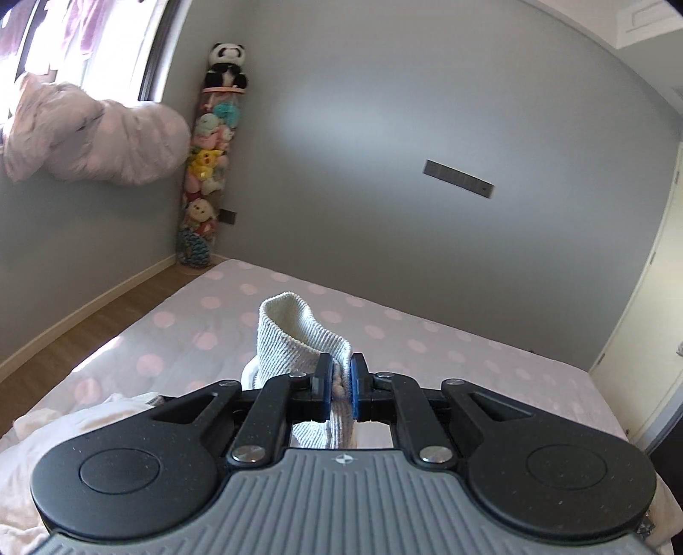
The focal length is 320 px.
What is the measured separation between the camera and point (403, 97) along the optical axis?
1.578m

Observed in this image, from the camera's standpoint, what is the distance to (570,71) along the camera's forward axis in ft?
4.122

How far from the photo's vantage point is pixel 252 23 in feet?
4.889

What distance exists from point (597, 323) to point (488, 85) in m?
1.837

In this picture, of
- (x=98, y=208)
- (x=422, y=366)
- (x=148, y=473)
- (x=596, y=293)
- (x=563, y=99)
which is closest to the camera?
(x=148, y=473)

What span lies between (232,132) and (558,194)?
2071mm

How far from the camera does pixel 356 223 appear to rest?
6.229 feet

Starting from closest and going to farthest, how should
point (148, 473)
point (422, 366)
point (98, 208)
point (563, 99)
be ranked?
point (148, 473)
point (422, 366)
point (98, 208)
point (563, 99)

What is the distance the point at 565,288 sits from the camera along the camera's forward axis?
1777 mm

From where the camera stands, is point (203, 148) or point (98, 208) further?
point (203, 148)

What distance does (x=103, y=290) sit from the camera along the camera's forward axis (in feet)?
4.434

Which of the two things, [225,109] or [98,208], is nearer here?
[98,208]

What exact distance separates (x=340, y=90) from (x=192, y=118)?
92.4 centimetres

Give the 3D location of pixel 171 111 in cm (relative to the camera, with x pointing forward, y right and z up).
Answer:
(133.8, -92.9, 92.8)

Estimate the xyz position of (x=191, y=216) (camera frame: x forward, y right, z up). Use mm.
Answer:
(1828, -976, 429)

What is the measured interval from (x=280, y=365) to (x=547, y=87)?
2.147m

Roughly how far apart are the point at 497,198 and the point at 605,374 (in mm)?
1654

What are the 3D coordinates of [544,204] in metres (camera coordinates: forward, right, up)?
(1.636, 1.238, 0.490)

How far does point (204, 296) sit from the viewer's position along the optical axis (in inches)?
37.61

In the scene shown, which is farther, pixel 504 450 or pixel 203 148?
pixel 203 148

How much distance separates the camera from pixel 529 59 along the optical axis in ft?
4.299

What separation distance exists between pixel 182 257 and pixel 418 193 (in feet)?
5.191

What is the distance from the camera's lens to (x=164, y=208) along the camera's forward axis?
170.9 centimetres
